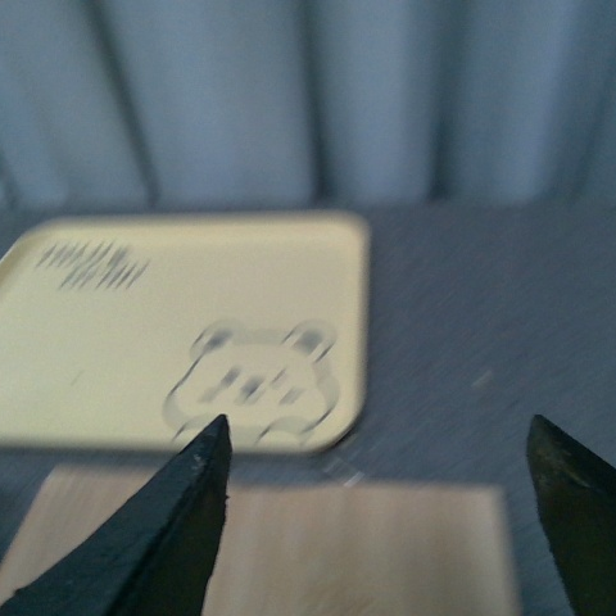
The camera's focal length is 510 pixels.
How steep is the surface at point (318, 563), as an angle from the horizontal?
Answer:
3°
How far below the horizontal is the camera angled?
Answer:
43°
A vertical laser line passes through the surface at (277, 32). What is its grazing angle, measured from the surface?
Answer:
5°
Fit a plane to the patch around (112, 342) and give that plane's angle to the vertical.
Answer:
88°
